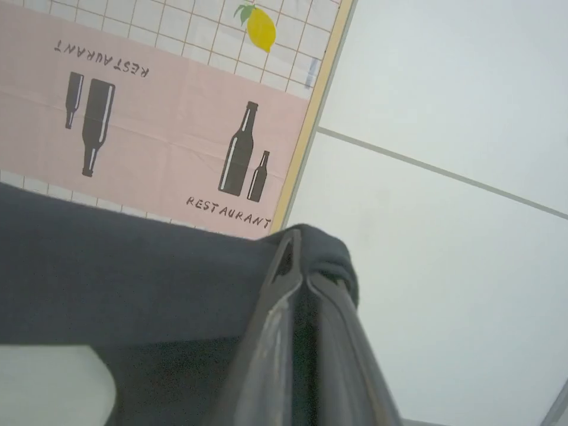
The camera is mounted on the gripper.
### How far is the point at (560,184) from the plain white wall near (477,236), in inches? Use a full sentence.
A string stretched from the point at (560,184) to the plain white wall near (477,236) would measure 9.7in.

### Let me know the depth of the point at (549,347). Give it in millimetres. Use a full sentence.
The range from the camera to the point at (549,347) is 837mm.

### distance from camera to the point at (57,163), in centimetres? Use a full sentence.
The distance between the lens and the point at (57,163) is 56.8cm.

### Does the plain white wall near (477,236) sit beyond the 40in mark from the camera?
No.

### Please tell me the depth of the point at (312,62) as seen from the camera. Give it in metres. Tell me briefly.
From the lens, the point at (312,62) is about 0.545m away.

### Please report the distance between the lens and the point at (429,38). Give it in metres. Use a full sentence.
The point at (429,38) has a depth from the camera of 0.603m.

